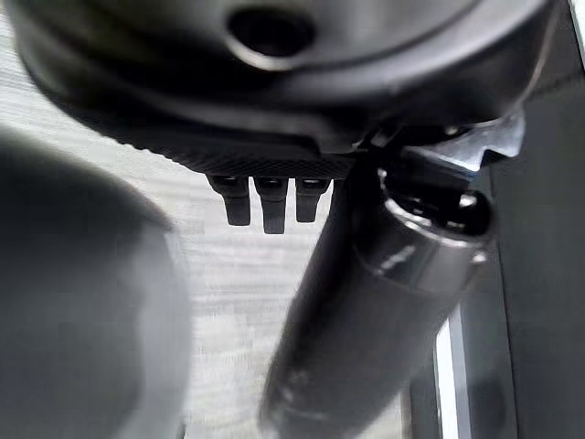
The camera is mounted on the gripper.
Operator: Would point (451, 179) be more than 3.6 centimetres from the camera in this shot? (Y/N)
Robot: Y
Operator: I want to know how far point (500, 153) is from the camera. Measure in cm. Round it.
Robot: 7 centimetres
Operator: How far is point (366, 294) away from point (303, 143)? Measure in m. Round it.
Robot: 0.04 metres
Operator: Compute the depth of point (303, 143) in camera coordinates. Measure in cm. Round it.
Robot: 7 centimetres
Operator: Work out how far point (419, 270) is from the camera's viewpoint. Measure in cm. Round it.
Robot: 6 centimetres
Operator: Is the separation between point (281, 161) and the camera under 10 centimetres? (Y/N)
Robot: Y
